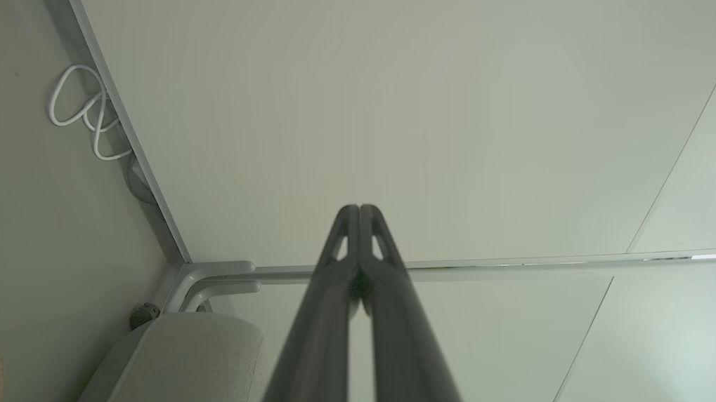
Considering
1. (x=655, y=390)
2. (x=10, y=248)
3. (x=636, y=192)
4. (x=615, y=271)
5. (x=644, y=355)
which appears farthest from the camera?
(x=655, y=390)

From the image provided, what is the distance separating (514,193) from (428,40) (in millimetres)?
411

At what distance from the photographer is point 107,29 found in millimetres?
595

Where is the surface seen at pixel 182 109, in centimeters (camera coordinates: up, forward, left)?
(18.2, 68.3, 34.8)

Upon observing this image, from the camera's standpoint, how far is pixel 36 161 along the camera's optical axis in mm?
576

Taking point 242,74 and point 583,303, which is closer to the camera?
point 242,74

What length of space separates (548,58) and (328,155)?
46.7cm

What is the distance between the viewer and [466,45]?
23.92 inches

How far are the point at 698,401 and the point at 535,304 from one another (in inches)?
43.57

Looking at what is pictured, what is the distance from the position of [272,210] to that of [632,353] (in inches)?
51.29

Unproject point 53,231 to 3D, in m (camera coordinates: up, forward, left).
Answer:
(-0.054, 0.607, 0.538)

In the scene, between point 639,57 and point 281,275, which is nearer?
point 639,57

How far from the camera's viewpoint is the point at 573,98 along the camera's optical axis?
2.160 feet

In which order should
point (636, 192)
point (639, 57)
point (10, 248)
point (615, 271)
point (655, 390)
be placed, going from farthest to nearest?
1. point (655, 390)
2. point (615, 271)
3. point (636, 192)
4. point (639, 57)
5. point (10, 248)

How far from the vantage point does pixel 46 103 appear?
59.2 centimetres

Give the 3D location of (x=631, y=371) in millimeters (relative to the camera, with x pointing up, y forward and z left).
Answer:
(-631, 1211, -1006)

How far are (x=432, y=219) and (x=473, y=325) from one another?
0.454 m

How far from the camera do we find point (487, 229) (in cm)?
85.7

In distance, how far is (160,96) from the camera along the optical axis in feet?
2.192

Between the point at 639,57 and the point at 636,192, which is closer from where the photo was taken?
the point at 639,57

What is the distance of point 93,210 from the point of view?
698 mm

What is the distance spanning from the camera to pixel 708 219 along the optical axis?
834 mm

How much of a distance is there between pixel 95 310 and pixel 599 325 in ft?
4.423
